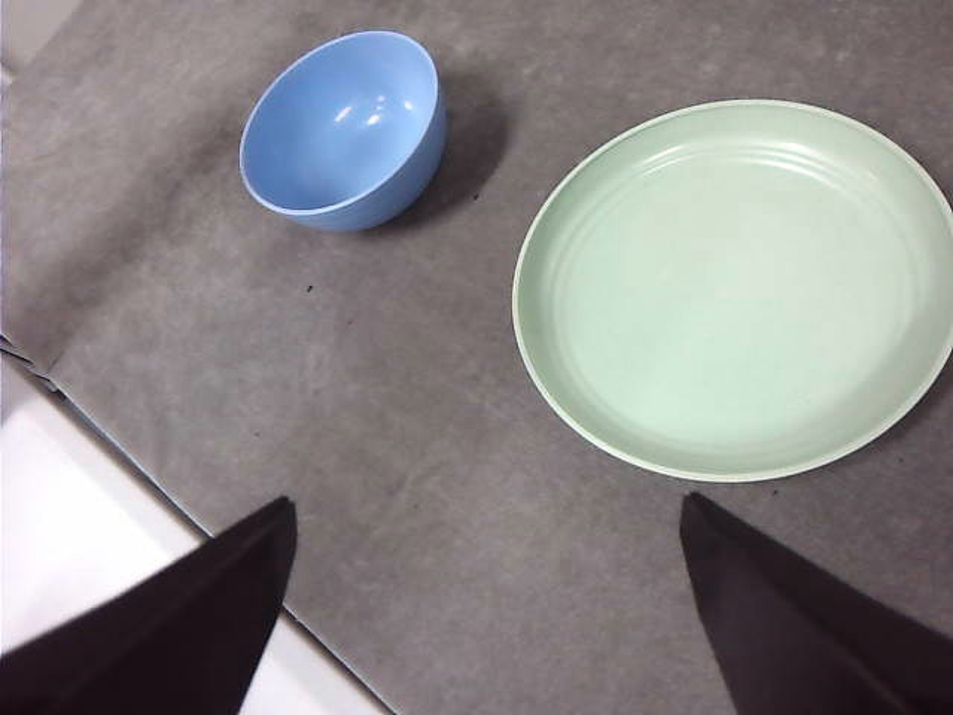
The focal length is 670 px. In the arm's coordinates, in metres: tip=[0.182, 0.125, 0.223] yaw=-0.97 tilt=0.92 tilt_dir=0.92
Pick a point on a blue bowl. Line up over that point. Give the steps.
Blue bowl: pixel (346, 133)
Going straight down, the gripper lands at: (662, 630)
Error right in the picture ≈ -0.178 m
Error up in the picture ≈ 0.327 m
Picture right, in the arm's axes = (cos(yaw), sin(yaw)) = (cos(-0.97), sin(-0.97)) = (0.565, -0.825)
Picture up, in the arm's axes = (-sin(yaw), cos(yaw)) = (0.825, 0.565)
Move = error right × picture right + error up × picture up = -0.178 × (0.565, -0.825) + 0.327 × (0.825, 0.565) = (0.169, 0.332) m
Goal = tip + move = (0.182, 0.125) + (0.169, 0.332) = (0.351, 0.457) m
Distance to move = √(0.169² + 0.332²) = 0.373 m
Lined up already (within 0.02 m)? 0.373 ≥ 0.02, so no
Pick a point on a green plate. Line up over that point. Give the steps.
Green plate: pixel (733, 286)
Going straight down, the gripper lands at: (662, 630)
Error right in the picture ≈ 0.054 m
Error up in the picture ≈ 0.157 m
Picture right, in the arm's axes = (cos(yaw), sin(yaw)) = (cos(-0.97), sin(-0.97)) = (0.565, -0.825)
Picture up, in the arm's axes = (-sin(yaw), cos(yaw)) = (0.825, 0.565)
Move = error right × picture right + error up × picture up = 0.054 × (0.565, -0.825) + 0.157 × (0.825, 0.565) = (0.160, 0.044) m
Goal = tip + move = (0.182, 0.125) + (0.160, 0.044) = (0.342, 0.169) m
Distance to move = √(0.160² + 0.044²) = 0.166 m
Lined up already (within 0.02 m)? 0.166 ≥ 0.02, so no
